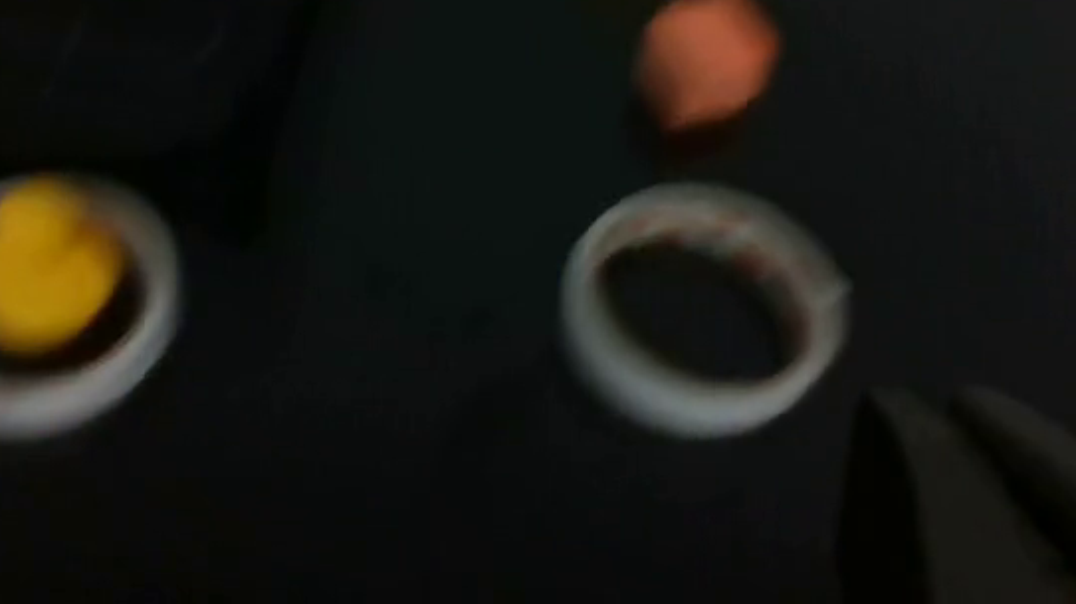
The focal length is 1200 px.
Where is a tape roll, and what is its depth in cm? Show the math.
Position in the image: (728, 226)
Edges: (602, 215), (792, 404)
Size in pixels = √((792 − 602)² + (404 − 215)²) = 268 px
True size ≈ 9.5 cm
Depth = focal length × true size ÷ size in pixels = 1200 × 9.5 ÷ 268 = 42.5 cm
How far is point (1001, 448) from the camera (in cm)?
10.1
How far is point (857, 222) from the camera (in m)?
0.49
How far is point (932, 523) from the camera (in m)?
0.09
